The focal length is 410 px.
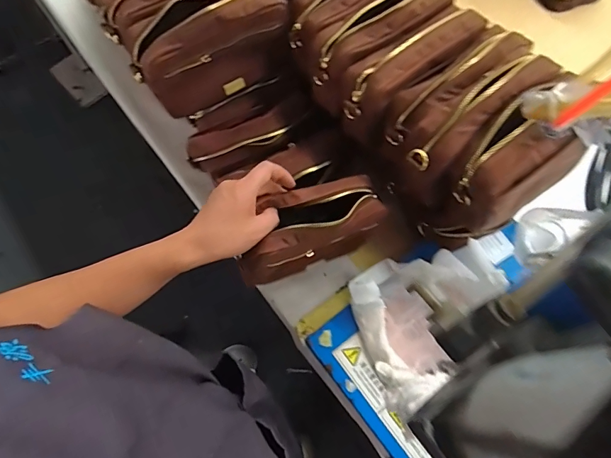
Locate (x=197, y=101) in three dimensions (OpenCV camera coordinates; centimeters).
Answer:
(-14.4, -17.0, 54.3)

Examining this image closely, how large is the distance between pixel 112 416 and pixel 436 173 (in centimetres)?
36.8

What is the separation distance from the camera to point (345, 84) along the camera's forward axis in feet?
1.579

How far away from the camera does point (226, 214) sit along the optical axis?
16.60 inches

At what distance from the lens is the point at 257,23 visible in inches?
19.13

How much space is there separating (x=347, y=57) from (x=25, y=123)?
5.527ft

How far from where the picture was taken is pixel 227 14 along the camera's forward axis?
458mm

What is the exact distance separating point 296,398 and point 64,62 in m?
1.521

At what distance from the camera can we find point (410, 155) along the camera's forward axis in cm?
44.9

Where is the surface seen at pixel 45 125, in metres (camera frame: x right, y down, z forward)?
(-1.055, -0.419, 1.655)

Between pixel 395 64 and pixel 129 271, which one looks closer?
pixel 129 271

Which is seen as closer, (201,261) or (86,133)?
(201,261)

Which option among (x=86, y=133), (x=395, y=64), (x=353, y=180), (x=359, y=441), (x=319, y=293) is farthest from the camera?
(x=86, y=133)

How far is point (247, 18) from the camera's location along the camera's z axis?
1.556ft

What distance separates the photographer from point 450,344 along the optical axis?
18.7cm

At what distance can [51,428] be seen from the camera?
21.1 centimetres

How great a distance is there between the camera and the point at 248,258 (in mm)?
454

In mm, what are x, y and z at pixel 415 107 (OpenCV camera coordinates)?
(123, -136, 454)

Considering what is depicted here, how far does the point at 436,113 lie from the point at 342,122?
152 millimetres

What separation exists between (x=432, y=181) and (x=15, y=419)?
1.324 ft

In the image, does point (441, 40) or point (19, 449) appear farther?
point (441, 40)

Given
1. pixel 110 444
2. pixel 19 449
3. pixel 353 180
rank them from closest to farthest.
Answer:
1. pixel 19 449
2. pixel 110 444
3. pixel 353 180
